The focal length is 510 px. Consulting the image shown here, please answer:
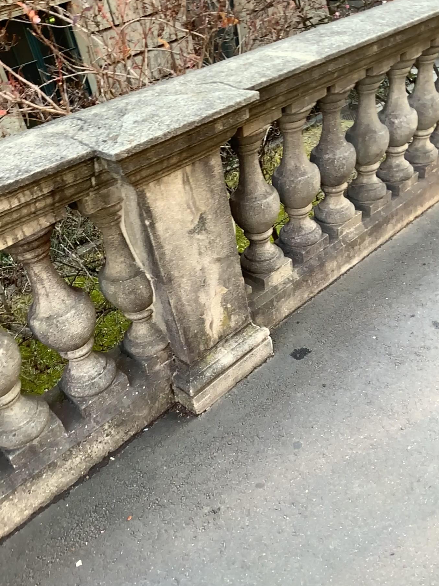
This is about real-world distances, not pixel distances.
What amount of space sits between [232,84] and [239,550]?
1.39 meters

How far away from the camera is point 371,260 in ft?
8.47

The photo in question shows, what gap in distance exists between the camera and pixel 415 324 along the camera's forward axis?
2125 mm

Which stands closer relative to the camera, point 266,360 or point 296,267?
point 266,360

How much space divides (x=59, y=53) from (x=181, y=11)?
1.60 ft

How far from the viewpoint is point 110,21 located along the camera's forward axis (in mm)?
1969

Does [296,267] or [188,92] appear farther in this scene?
[296,267]

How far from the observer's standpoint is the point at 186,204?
159cm

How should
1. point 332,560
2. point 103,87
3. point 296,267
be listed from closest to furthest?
point 332,560 < point 103,87 < point 296,267

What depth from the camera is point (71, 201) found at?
1384 millimetres

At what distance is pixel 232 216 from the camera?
2006 millimetres

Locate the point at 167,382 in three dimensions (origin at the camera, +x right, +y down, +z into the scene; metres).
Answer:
(-0.19, 0.33, 1.88)

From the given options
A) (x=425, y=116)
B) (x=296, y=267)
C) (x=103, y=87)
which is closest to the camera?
(x=103, y=87)

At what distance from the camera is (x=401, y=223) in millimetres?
2707

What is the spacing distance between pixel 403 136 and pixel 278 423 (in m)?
1.61

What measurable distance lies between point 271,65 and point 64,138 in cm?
78

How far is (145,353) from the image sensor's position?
186 centimetres

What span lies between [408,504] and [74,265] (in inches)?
59.8

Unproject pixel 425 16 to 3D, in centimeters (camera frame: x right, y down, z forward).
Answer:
(84, -112, 207)

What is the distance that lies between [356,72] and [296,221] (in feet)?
2.06

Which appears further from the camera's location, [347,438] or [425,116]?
[425,116]

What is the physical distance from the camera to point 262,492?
1.61 m

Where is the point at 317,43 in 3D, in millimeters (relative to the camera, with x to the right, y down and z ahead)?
(370, -936, 1916)
